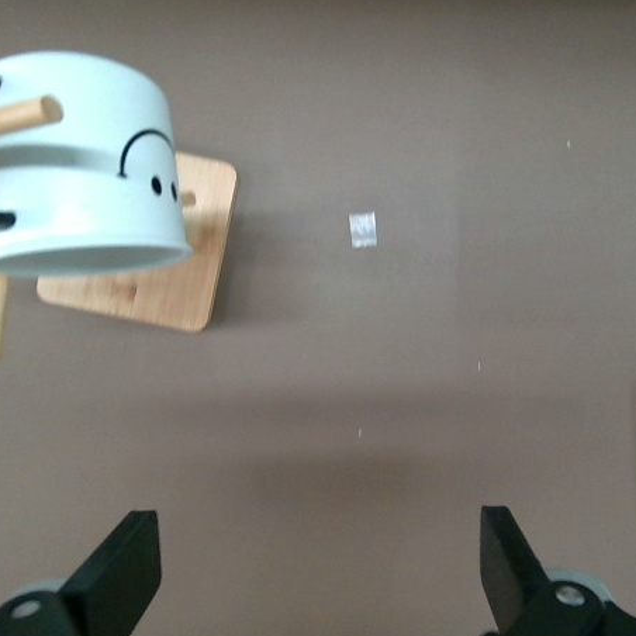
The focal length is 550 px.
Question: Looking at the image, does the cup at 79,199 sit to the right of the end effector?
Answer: no

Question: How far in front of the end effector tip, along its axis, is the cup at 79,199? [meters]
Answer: approximately 0.079 meters

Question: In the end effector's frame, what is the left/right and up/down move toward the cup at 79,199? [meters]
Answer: left: 0.110 meters, then up: 0.105 meters

